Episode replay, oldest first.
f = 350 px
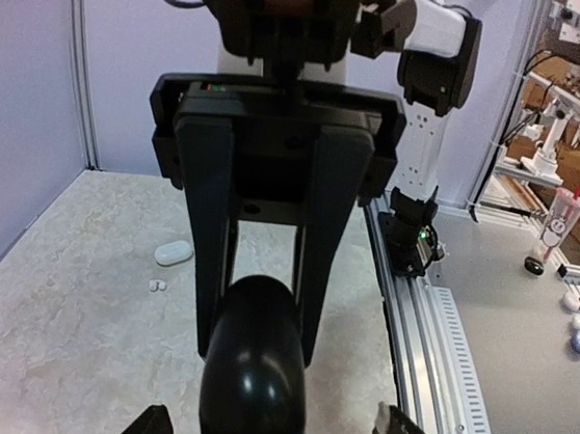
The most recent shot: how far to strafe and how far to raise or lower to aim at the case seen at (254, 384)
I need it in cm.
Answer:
Left by 0.4 cm and up by 2.5 cm
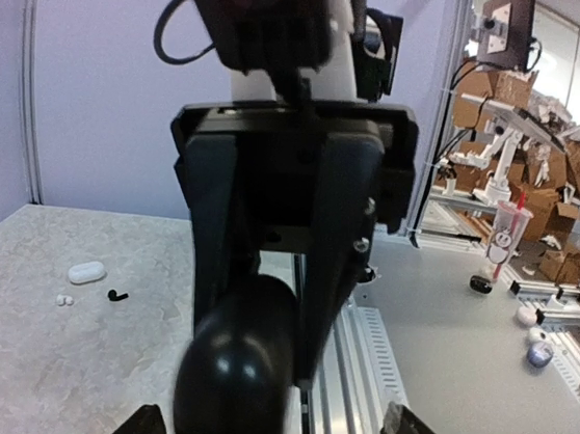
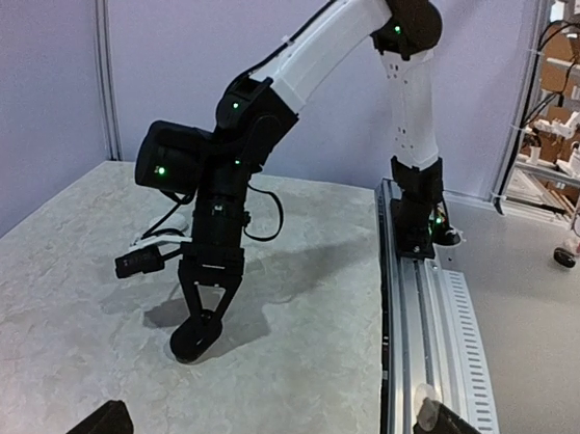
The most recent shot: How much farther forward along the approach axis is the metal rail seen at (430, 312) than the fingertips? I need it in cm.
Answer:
31.2 cm
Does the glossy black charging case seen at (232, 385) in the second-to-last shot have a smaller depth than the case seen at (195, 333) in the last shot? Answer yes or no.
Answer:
Yes
